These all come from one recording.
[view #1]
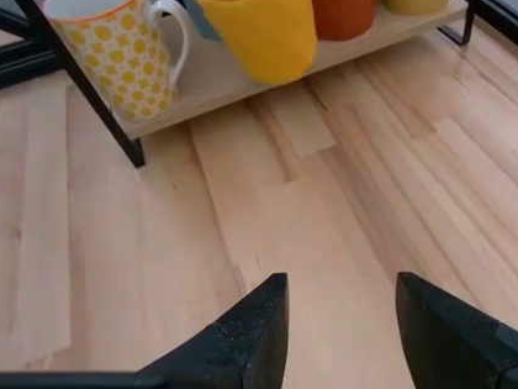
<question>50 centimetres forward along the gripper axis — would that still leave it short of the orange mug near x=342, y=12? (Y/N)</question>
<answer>N.</answer>
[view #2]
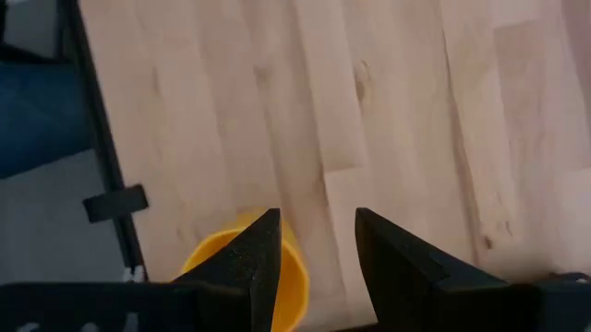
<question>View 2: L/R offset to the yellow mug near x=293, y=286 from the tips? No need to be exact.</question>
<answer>1 centimetre to the left.</answer>
